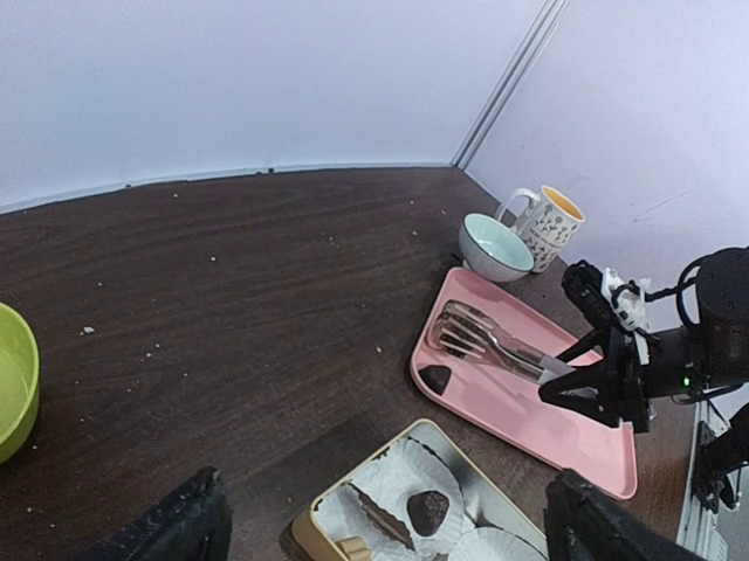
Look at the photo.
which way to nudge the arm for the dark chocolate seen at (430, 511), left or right right
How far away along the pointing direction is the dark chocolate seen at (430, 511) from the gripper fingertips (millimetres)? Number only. 99
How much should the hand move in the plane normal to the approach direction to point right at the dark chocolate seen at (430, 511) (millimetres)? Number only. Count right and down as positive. [30, 155]
